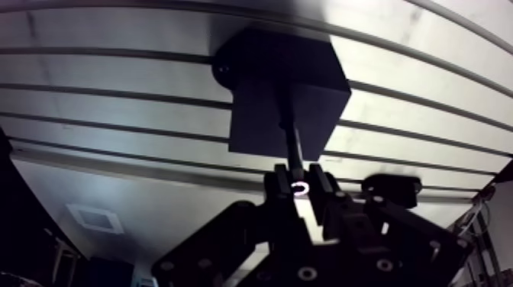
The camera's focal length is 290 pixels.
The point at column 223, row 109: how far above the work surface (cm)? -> 0.0
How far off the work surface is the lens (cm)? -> 22.4
